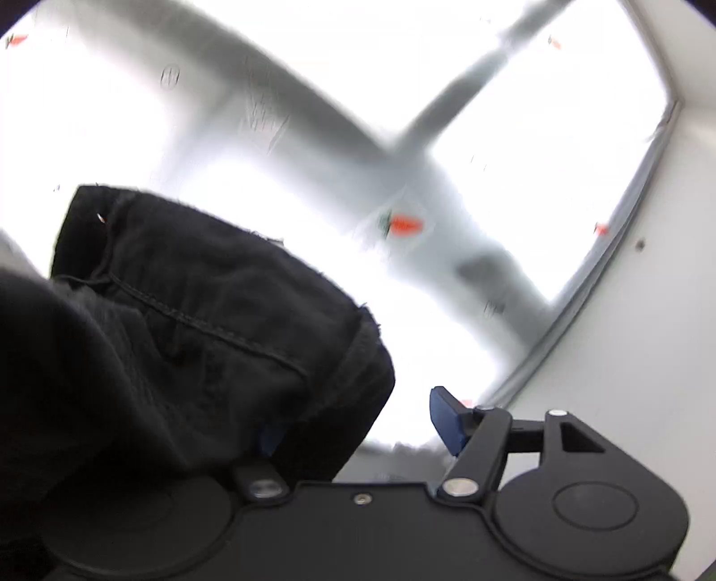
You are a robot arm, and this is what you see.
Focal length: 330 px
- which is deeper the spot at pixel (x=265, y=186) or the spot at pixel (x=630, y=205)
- The spot at pixel (x=630, y=205).
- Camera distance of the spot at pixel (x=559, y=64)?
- ~527 millimetres.
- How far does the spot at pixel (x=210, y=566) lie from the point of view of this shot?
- ~35 millimetres.
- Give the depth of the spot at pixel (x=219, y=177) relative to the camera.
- ~461 millimetres.
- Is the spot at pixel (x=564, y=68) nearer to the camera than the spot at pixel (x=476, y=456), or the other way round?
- The spot at pixel (x=476, y=456).
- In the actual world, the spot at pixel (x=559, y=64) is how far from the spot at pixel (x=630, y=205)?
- ~441 millimetres.
